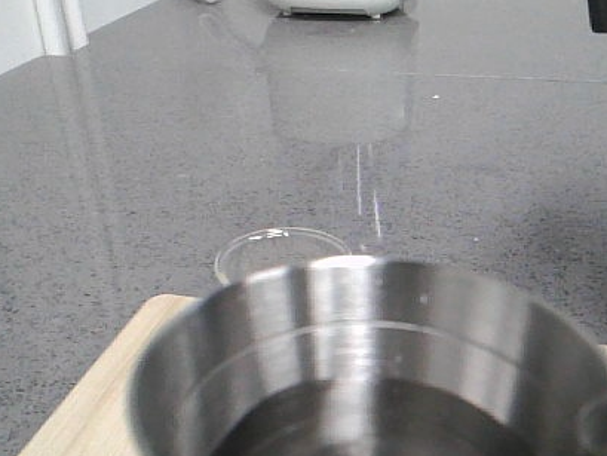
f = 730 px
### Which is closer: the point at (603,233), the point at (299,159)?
the point at (603,233)

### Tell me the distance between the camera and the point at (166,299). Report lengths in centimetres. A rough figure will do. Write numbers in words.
thirty-six centimetres

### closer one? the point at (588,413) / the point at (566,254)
the point at (588,413)

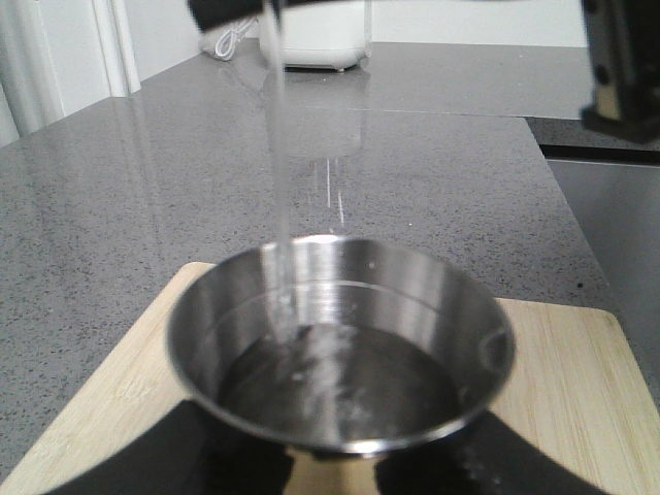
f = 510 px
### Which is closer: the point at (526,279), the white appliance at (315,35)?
the point at (526,279)

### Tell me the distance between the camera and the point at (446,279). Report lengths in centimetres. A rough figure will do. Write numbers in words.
thirteen centimetres

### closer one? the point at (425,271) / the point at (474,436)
the point at (474,436)

